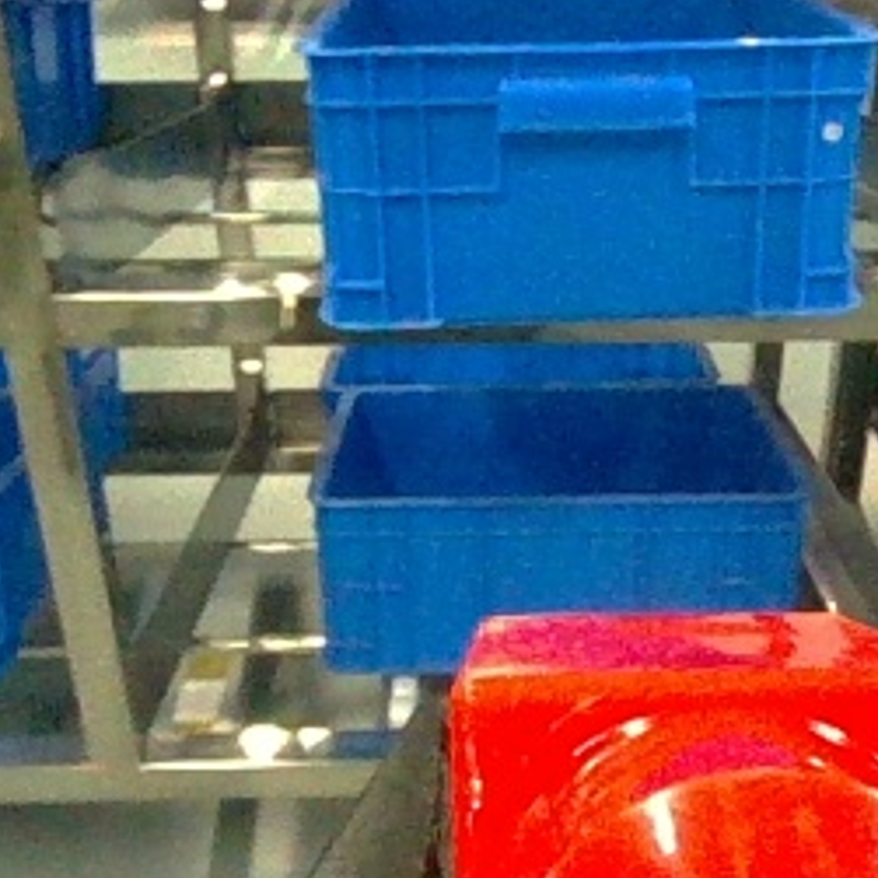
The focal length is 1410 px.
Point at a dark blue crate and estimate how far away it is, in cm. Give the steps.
Pixel: (575, 138)
Opposite edges: (315, 152), (854, 137)
Span in the image = sqrt((854 - 315)^2 + (152 - 137)^2) = 539 px
Actual span ≈ 30.1 cm
Depth = focal length * actual span / span in the image = 1410 * 30.1 / 539 = 78.7 cm
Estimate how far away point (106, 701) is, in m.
1.074
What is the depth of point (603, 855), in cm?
7.0
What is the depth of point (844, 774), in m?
0.075
